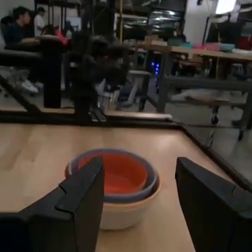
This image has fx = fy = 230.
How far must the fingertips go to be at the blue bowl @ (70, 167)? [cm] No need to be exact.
roughly 29 centimetres

